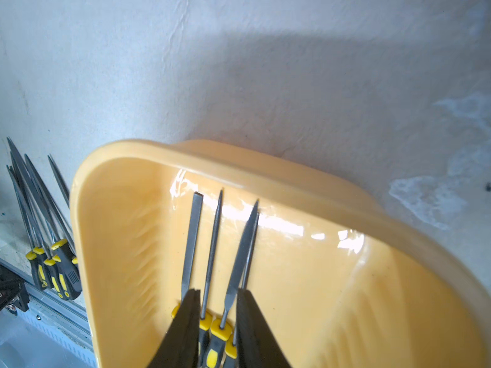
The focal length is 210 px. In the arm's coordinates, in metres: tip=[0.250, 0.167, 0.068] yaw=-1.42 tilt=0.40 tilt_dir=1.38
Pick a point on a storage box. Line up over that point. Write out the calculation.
Storage box: at (122, 226)
Where the gripper would land: (249, 238)
Gap right in the picture: about -0.073 m
Gap up in the picture: about 0.012 m
Picture right, in the arm's axes = (cos(yaw), sin(yaw)) = (cos(-1.42), sin(-1.42)) = (0.150, -0.989)
Picture up, in the arm's axes = (-sin(yaw), cos(yaw)) = (0.989, 0.150)
Move = gap right * picture right + gap up * picture up = -0.073 * (0.150, -0.989) + 0.012 * (0.989, 0.150) = (0.001, 0.074) m
New position = tip + move = (0.250, 0.167) + (0.001, 0.074) = (0.251, 0.241) m
Distance to move = sqrt(0.001^2 + 0.074^2) = 0.074 m
Lined up before moving (within 0.02 m)? 0.074 >= 0.02, so no
